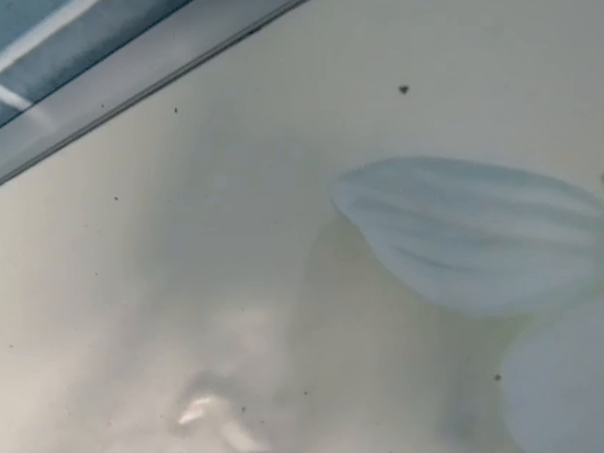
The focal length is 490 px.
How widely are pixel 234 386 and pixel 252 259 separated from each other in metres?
0.03

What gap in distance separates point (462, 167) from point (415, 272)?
0.03 m

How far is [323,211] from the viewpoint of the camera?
0.14 meters

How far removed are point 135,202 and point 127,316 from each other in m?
0.03

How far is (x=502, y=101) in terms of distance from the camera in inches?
5.37

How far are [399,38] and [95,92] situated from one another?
107 millimetres

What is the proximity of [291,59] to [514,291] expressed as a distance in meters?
0.08

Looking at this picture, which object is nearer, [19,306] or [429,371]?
[429,371]

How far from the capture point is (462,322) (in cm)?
12.8

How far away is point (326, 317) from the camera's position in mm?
134

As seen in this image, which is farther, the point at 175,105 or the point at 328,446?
the point at 175,105

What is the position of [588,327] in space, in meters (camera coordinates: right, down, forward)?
(0.060, 0.022, 0.123)

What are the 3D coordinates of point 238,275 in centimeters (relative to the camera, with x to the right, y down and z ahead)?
(-1.9, 1.4, 14.0)

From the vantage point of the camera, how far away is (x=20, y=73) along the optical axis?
17.1 centimetres

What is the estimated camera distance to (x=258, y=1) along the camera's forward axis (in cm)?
17.1

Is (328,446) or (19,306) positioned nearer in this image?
(328,446)

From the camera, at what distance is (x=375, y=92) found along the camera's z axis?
14.3 centimetres

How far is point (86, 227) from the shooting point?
0.15 meters

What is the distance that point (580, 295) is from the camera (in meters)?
0.12

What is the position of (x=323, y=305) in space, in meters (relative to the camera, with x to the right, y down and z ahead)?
(0.004, 0.020, 0.134)

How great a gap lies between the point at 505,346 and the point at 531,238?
0.080 ft
